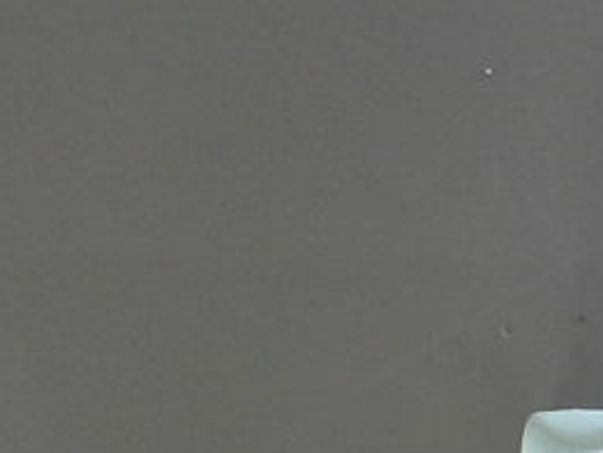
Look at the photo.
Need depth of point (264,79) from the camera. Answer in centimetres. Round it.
Roughly 25 cm
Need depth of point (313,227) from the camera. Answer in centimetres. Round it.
Roughly 24 cm
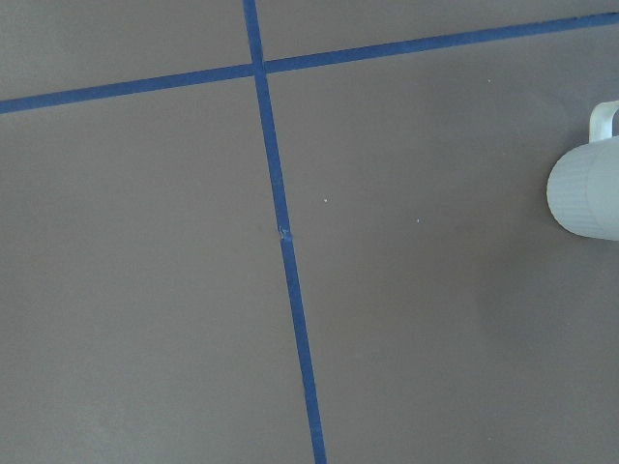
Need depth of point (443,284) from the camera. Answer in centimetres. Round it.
Roughly 37 cm
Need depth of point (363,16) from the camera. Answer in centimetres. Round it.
Roughly 36 cm
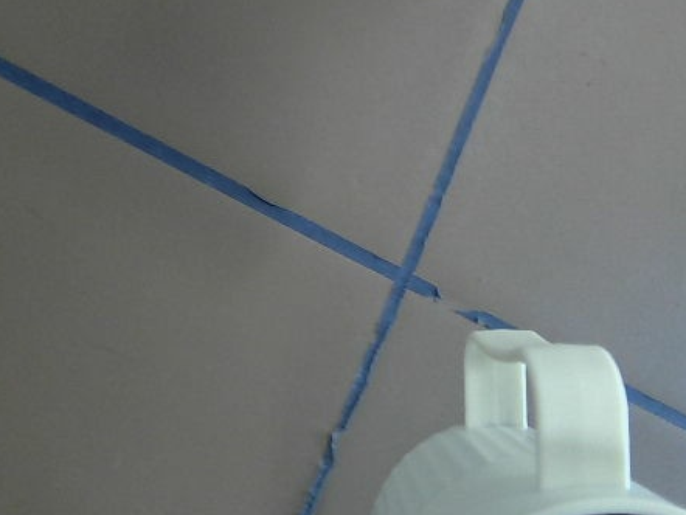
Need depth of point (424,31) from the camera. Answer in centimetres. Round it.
Roughly 48 cm
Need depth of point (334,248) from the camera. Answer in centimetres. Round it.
Roughly 44 cm
